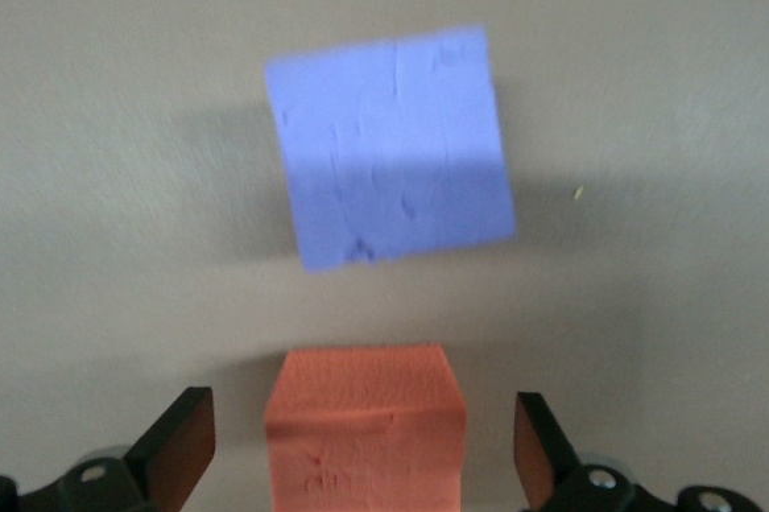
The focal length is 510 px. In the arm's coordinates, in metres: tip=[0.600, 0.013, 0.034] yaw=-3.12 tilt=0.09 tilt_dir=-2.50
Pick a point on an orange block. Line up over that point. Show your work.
Orange block: at (364, 434)
Going straight down, the gripper lands at: (365, 420)
Offset right in the image ≈ -0.001 m
Offset up in the image ≈ 0.003 m
Image right, in the arm's axes = (cos(yaw), sin(yaw)) = (cos(-3.12), sin(-3.12)) = (-1.000, -0.022)
Image up, in the arm's axes = (-sin(yaw), cos(yaw)) = (0.022, -1.000)
Move = offset right * image right + offset up * image up = -0.001 * (-1.000, -0.022) + 0.003 * (0.022, -1.000) = (0.001, -0.003) m
New position = tip + move = (0.600, 0.013) + (0.001, -0.003) = (0.601, 0.010) m
Distance to move = sqrt(0.001^2 + (-0.003)^2) = 0.003 m
Lined up already (within 0.02 m)? 0.003 < 0.02, so yes
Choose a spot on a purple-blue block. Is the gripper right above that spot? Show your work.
Purple-blue block: at (391, 145)
Going straight down, the gripper lands at: (365, 420)
Offset right in the image ≈ 0.009 m
Offset up in the image ≈ 0.086 m
Image right, in the arm's axes = (cos(yaw), sin(yaw)) = (cos(-3.12), sin(-3.12)) = (-1.000, -0.022)
Image up, in the arm's axes = (-sin(yaw), cos(yaw)) = (0.022, -1.000)
Move = offset right * image right + offset up * image up = 0.009 * (-1.000, -0.022) + 0.086 * (0.022, -1.000) = (-0.007, -0.086) m
New position = tip + move = (0.600, 0.013) + (-0.007, -0.086) = (0.593, -0.073) m
Distance to move = sqrt((-0.007)^2 + (-0.086)^2) = 0.086 m
Lined up (within 0.02 m)? 0.086 >= 0.02, so no
